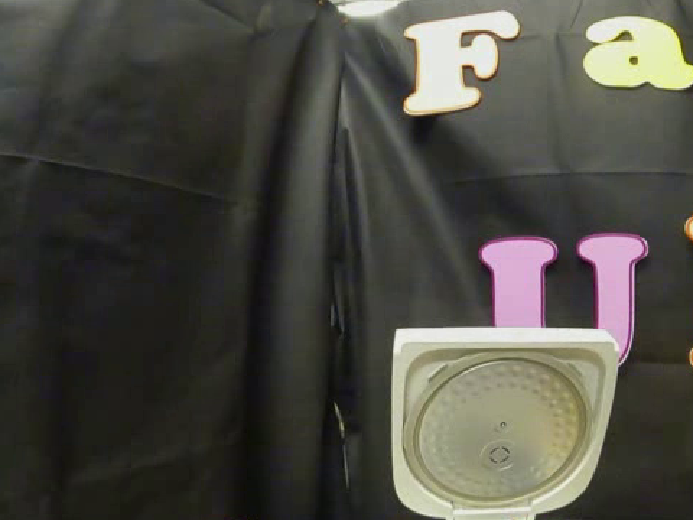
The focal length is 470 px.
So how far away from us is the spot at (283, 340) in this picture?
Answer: ~75.6 cm.
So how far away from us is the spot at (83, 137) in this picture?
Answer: ~45.3 cm.
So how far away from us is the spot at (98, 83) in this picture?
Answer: ~46.9 cm.
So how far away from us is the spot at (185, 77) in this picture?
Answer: ~60.2 cm.
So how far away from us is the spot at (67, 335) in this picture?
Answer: ~42.3 cm.
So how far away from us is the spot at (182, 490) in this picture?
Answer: ~50.6 cm.
